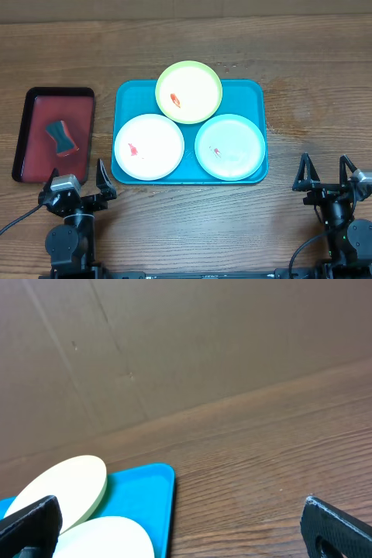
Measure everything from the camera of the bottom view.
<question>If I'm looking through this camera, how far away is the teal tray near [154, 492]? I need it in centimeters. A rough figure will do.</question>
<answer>39 centimeters.</answer>
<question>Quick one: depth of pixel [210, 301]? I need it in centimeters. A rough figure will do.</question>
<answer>52 centimeters.</answer>
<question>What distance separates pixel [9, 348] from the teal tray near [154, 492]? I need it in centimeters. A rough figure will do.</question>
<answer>51 centimeters.</answer>
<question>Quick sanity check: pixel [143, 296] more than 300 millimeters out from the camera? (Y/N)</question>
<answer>Y.</answer>
